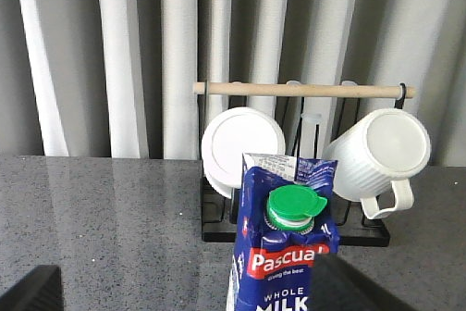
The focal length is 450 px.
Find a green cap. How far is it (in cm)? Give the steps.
Pixel: (292, 205)
Opposite edges: (278, 228), (306, 186)
Size in pixels = sqrt((306 - 278)^2 + (228 - 186)^2) = 50 px
True size ≈ 3.3 cm
Distance from the camera = focal length * true size / size in pixels = 450 * 3.3 / 50 = 29.7 cm
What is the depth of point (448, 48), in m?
0.649
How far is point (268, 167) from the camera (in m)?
0.305
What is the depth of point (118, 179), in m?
0.664
